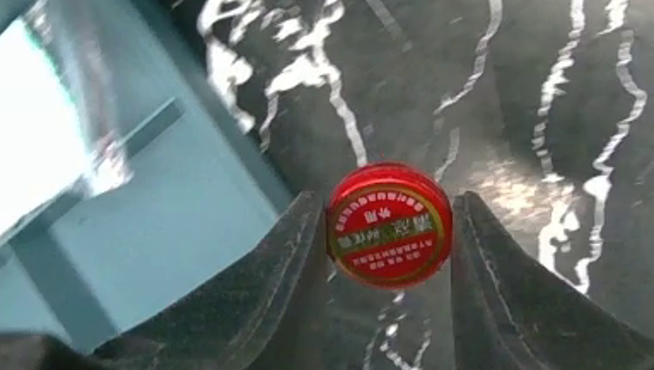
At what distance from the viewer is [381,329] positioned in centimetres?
28.3

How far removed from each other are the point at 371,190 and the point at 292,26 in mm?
143

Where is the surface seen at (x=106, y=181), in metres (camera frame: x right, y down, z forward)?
(-0.078, -0.002, 0.275)

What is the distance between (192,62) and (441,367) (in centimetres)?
14.5

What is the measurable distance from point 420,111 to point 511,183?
4.0 centimetres

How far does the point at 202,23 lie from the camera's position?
28.1 centimetres

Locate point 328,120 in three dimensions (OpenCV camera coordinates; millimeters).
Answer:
(1, -24, 270)

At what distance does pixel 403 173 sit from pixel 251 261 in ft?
0.147

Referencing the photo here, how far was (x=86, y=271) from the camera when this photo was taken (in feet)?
1.067

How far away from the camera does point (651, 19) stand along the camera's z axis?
22.2 centimetres

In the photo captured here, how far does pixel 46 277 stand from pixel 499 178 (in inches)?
7.38

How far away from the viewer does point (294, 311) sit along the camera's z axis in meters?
0.094

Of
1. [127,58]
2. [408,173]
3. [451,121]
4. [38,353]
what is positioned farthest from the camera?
[127,58]

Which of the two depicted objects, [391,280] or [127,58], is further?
[127,58]

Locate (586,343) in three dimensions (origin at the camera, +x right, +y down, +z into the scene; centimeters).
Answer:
(2.6, 1.6, 7.4)

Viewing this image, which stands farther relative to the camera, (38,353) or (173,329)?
(173,329)

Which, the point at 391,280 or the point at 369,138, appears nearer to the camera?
the point at 391,280

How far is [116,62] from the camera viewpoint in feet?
0.945

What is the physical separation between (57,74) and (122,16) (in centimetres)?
3.7

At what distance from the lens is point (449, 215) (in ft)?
0.459

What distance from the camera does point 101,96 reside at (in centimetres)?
28.3

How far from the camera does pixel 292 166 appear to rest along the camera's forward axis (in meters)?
0.280

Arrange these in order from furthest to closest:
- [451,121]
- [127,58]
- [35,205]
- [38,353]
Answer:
1. [35,205]
2. [127,58]
3. [451,121]
4. [38,353]
